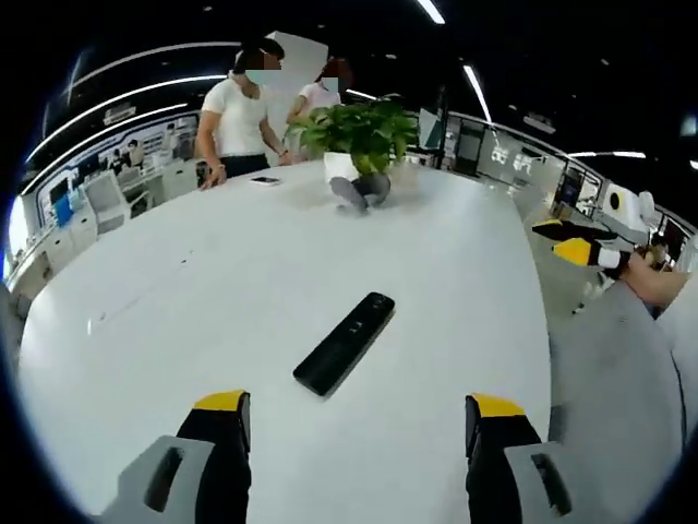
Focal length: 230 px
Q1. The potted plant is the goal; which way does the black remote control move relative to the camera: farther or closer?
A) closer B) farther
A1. B

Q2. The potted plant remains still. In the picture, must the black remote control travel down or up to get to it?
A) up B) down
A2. A

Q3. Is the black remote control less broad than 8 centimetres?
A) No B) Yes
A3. B

